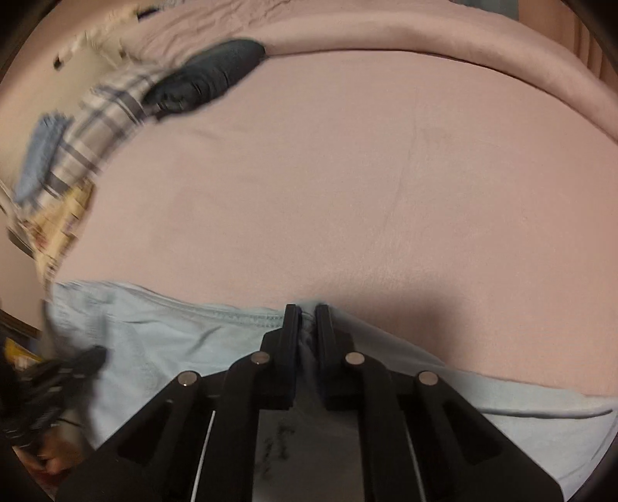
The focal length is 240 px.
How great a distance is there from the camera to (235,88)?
34.2 cm

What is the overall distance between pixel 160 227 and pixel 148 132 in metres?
0.361

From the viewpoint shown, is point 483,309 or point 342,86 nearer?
point 483,309

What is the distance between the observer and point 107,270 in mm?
198

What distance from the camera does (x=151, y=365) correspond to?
0.116 meters

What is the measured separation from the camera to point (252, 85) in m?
0.325

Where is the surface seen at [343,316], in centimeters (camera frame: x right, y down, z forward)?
(1.7, 3.2, 11.8)

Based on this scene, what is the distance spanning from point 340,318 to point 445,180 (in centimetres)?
12.5

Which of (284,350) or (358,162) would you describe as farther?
(358,162)

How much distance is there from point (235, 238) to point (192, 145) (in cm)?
19.4

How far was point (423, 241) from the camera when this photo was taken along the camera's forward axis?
0.132 meters

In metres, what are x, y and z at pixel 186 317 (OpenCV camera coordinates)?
(-0.077, 0.040, 0.130)

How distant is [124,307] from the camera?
14.3 cm

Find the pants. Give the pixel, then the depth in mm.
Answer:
(185, 332), 124 mm

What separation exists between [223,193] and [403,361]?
18.7 cm

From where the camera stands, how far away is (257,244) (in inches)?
6.28

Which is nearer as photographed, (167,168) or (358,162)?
(358,162)

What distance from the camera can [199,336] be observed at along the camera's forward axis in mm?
122
